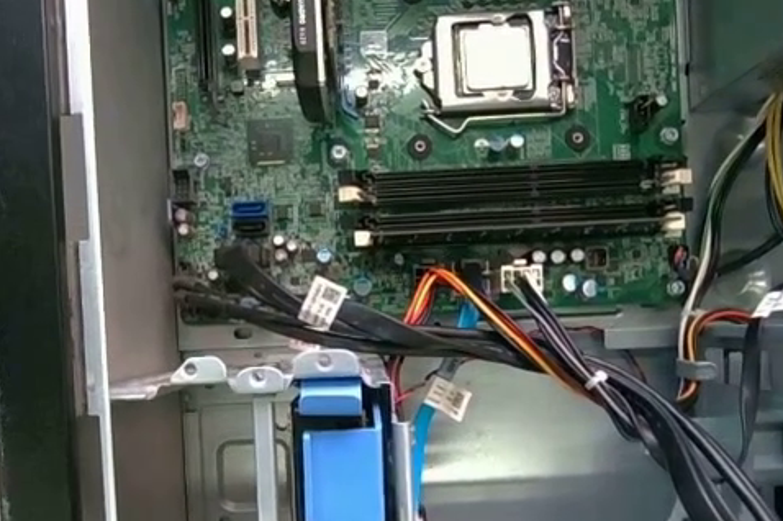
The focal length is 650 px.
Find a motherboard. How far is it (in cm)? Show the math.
Location: (392, 108)
Edge pixels: (171, 129), (682, 129)
Apparent size = 682 − 171 = 511 px
Real size ≈ 24.3 cm
Distance = focal length × real size / apparent size = 650 × 24.3 / 511 = 30.9 cm
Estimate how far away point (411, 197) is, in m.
0.301
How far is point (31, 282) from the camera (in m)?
0.156
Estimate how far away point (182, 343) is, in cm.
32.0
